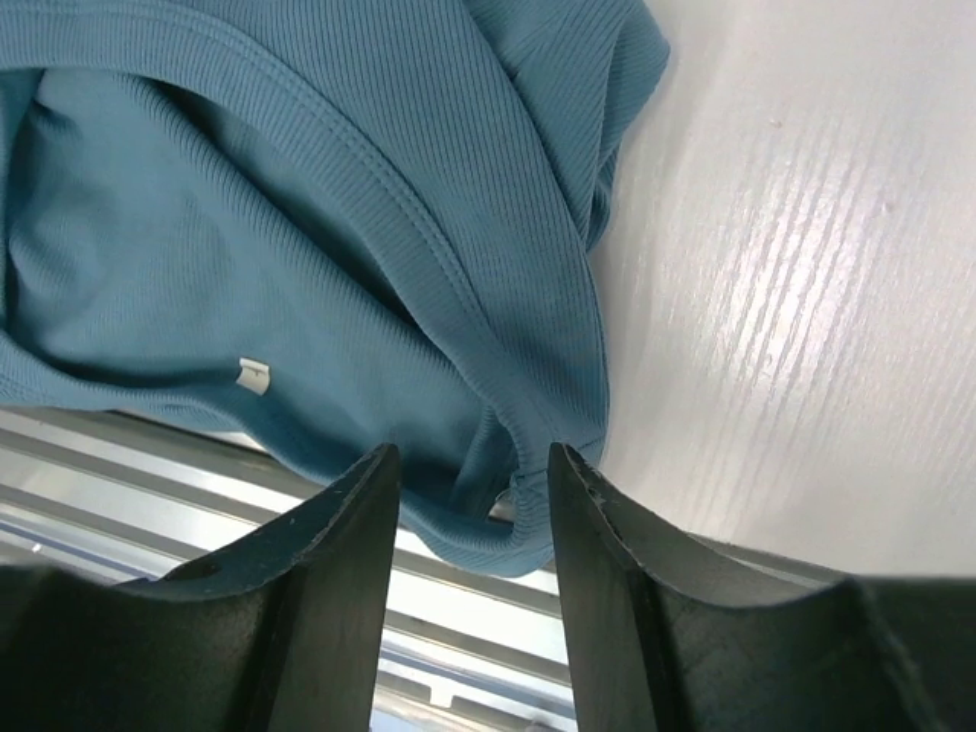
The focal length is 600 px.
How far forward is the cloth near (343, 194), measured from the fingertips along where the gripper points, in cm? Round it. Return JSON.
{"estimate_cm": 5}

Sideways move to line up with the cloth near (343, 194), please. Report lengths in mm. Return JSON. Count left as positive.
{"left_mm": 33}

